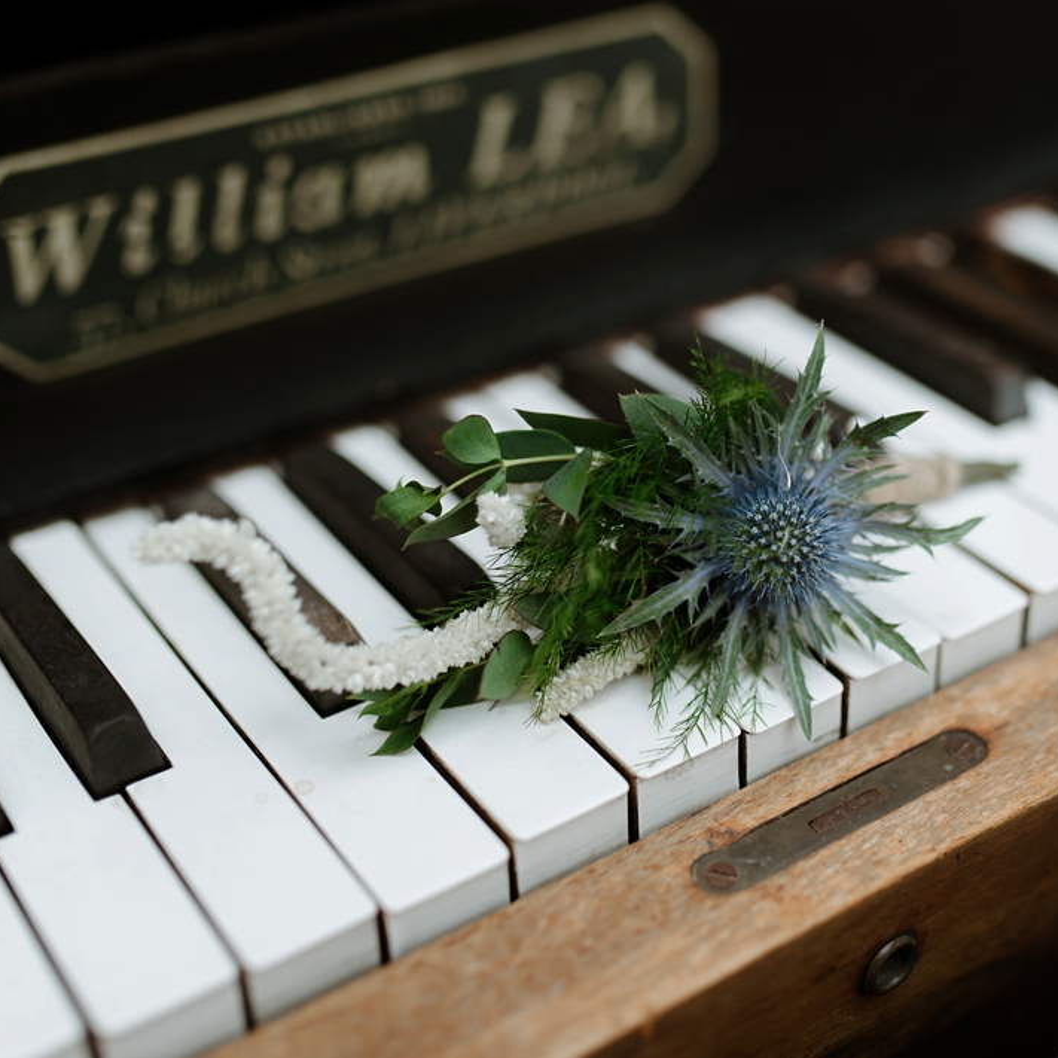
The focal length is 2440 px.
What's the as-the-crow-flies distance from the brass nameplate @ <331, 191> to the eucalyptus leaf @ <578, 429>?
0.110 m

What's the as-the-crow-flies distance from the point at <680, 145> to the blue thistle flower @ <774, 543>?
0.170 m

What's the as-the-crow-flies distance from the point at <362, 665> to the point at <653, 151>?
0.195 m

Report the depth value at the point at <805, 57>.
0.580 m

